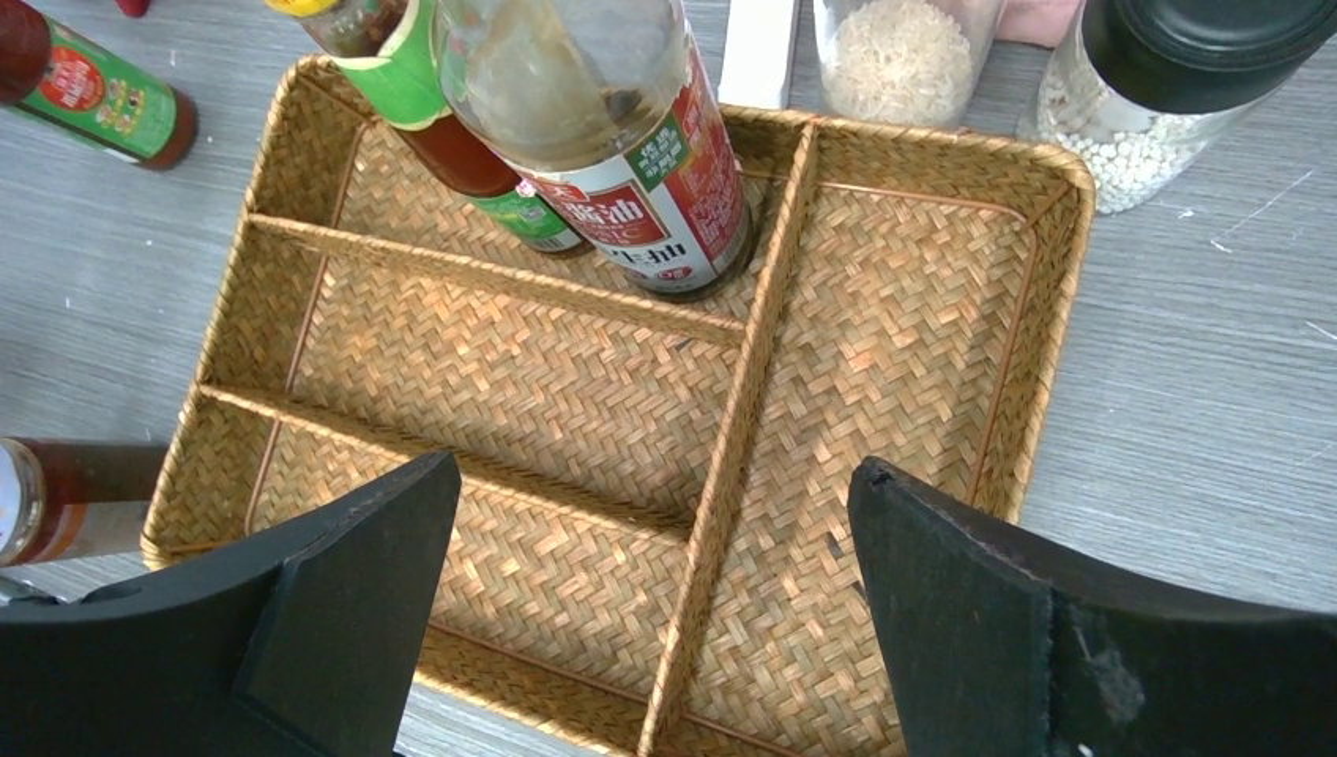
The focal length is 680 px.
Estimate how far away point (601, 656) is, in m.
0.314
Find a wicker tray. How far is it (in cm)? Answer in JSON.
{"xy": [656, 426], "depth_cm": 32.0}
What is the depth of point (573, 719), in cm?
27.3
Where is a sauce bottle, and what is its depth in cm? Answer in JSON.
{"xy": [71, 85], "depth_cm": 34.6}
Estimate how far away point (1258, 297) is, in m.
0.267
